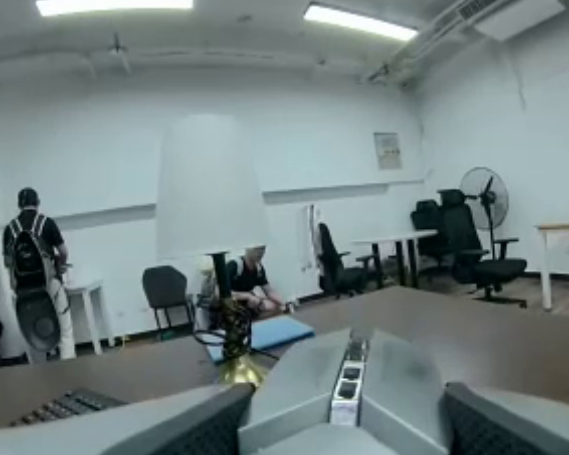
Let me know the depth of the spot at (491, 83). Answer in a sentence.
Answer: In this image, the depth of the spot at (491, 83) is roughly 3.41 m.
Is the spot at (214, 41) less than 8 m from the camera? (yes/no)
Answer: Yes.
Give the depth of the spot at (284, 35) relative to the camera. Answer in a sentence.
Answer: The spot at (284, 35) has a depth from the camera of 3.64 m.
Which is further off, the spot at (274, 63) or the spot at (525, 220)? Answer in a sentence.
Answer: Ranking the spot at (274, 63) and the spot at (525, 220) by depth, the farther comes out as the spot at (274, 63).
